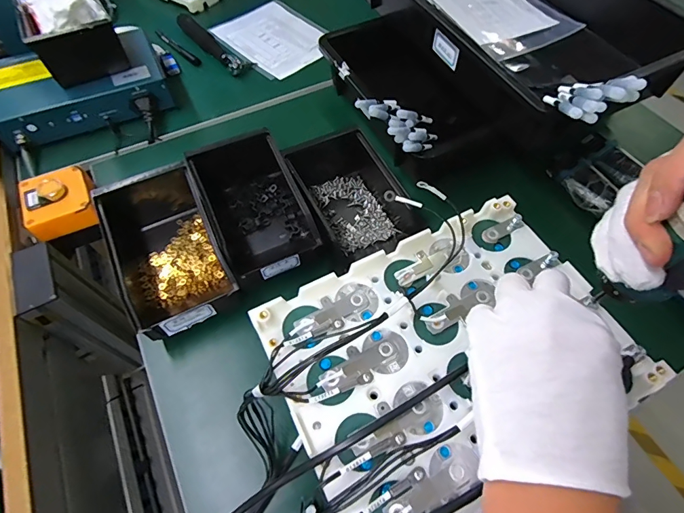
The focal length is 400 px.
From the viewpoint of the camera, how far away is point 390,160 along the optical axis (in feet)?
1.803

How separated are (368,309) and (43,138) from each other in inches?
21.64

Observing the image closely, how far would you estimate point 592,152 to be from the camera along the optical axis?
1.720 feet

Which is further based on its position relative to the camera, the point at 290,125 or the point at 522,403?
the point at 290,125

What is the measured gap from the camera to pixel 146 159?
0.586 m

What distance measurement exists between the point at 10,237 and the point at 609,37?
2.903 feet

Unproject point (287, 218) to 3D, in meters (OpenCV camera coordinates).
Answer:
(-0.068, -0.049, 0.514)

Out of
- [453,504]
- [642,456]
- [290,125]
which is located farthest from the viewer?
[642,456]

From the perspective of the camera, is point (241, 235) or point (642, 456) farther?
point (642, 456)

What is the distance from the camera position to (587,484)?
7.37 inches

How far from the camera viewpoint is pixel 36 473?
363 mm

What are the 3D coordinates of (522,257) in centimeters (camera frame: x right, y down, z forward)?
(14.6, 0.1, 32.0)

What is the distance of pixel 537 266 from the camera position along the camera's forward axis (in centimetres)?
31.4

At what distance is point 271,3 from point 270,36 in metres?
0.107

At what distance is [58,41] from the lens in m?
0.537

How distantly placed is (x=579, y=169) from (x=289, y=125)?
40.9 cm

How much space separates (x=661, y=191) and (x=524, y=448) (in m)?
0.140

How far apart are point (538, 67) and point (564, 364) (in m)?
0.485

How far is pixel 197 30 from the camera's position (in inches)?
27.97

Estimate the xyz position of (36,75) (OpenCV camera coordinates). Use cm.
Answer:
(-43.2, -25.7, 58.4)

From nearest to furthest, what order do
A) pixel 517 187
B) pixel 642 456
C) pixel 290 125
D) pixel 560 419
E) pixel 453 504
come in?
pixel 560 419 < pixel 453 504 < pixel 517 187 < pixel 290 125 < pixel 642 456

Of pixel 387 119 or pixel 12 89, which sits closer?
pixel 387 119

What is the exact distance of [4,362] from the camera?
1.317ft
